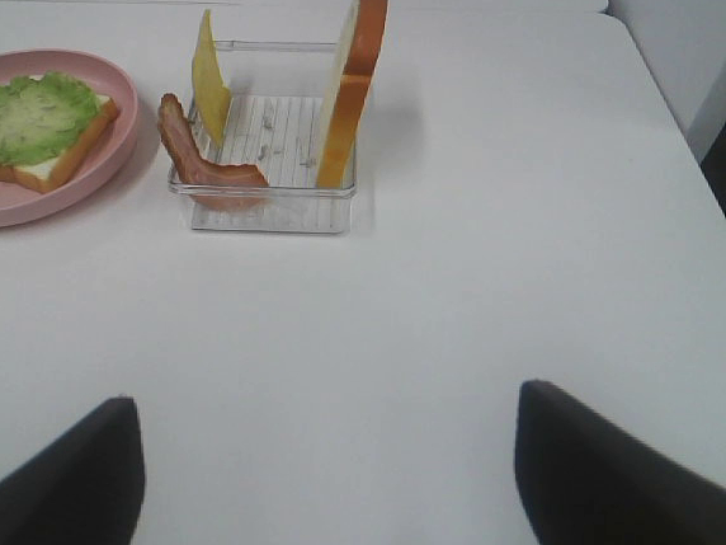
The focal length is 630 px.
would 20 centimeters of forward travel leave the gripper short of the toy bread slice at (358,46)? yes
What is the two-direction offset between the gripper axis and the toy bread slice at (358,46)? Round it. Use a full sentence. Lining up the fingers on the toy bread slice at (358,46) means moving them 3 centimeters to the right and 6 centimeters up.
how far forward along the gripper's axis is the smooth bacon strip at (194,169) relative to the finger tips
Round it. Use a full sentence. Depth-wise, along the approach, the smooth bacon strip at (194,169) lies in front of the fingers by 35 centimeters.
